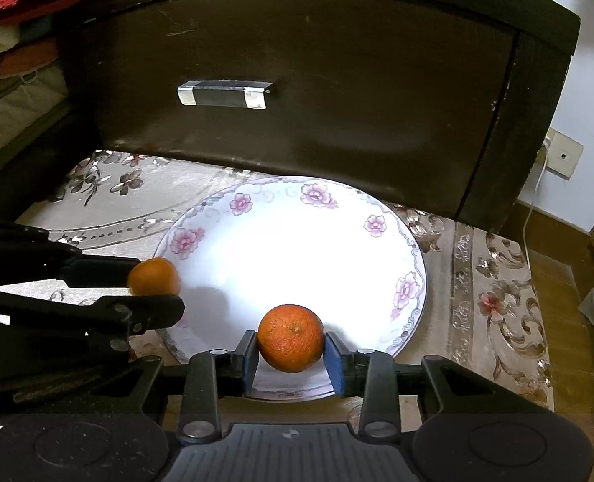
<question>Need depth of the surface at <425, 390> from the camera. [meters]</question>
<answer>0.075 meters</answer>
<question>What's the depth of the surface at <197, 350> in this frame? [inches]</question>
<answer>6.4 inches</answer>
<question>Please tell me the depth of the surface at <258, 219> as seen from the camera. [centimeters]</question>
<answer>25.0 centimeters</answer>
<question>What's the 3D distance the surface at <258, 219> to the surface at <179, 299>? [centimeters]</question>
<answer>11.3 centimeters</answer>
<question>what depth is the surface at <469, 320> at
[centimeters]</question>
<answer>19.3 centimeters</answer>
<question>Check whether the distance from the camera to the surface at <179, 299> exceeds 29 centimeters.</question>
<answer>no</answer>
